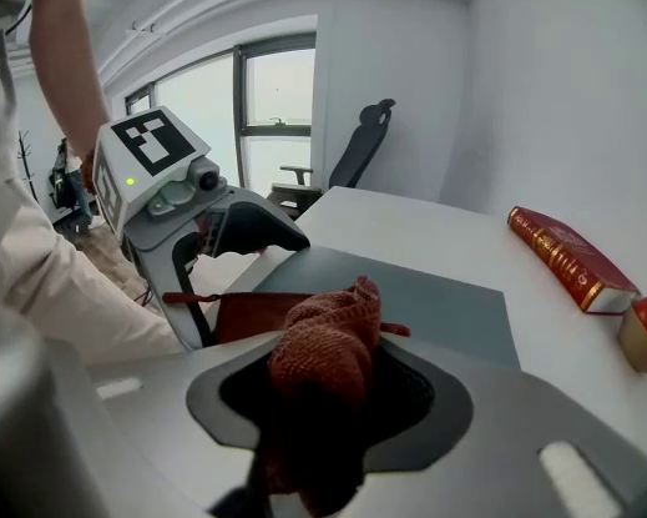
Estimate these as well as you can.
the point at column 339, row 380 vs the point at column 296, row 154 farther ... The point at column 296, row 154.
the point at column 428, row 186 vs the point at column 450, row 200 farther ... The point at column 428, row 186.
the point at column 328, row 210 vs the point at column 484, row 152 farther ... The point at column 484, row 152.
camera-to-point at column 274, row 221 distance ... 200 millimetres.
